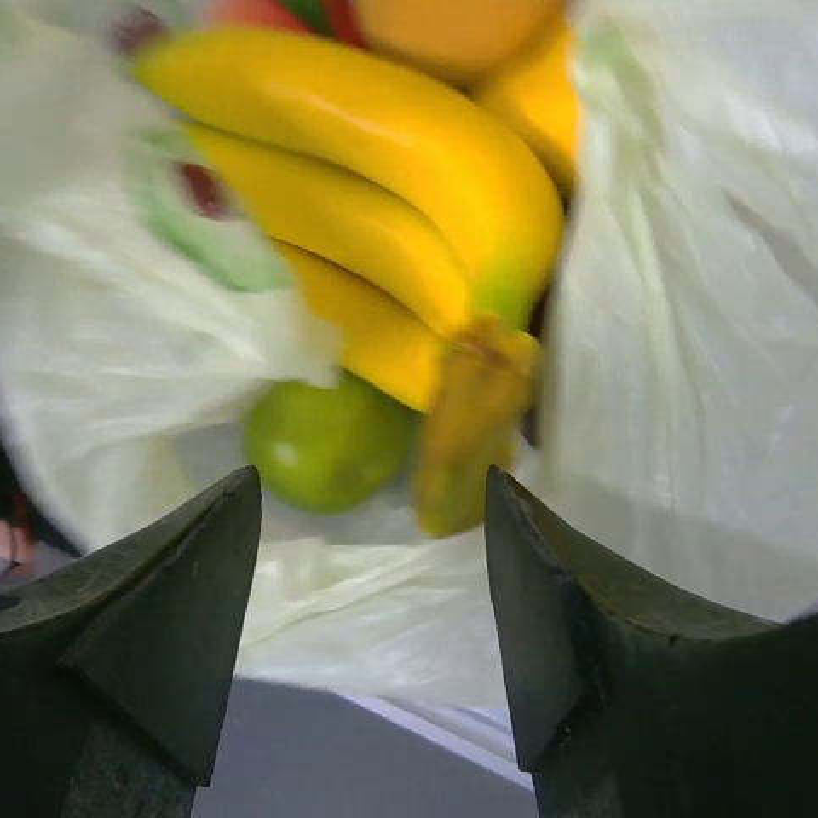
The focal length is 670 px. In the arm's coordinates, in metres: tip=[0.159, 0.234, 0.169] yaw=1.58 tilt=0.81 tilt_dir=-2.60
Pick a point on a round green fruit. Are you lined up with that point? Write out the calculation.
Round green fruit: at (328, 443)
Where the gripper would land if lowered vertically: (427, 457)
Offset right in the picture ≈ -0.077 m
Offset up in the picture ≈ -0.021 m (measured parallel to the ground, though from here the point appears above the landing spot)
Picture right, in the arm's axes = (cos(yaw), sin(yaw)) = (cos(1.58), sin(1.58)) = (-0.009, 1.000)
Picture up, in the arm's axes = (-sin(yaw), cos(yaw)) = (-1.000, -0.009)
Move = offset right × picture right + offset up × picture up = -0.077 × (-0.009, 1.000) + (-0.021) × (-1.000, -0.009) = (0.022, -0.077) m
Goal = tip + move = (0.159, 0.234) + (0.022, -0.077) = (0.181, 0.157) m
Length of the move = √(0.022² + (-0.077)²) = 0.080 m
Lined up (within 0.02 m)? 0.080 ≥ 0.02, so no
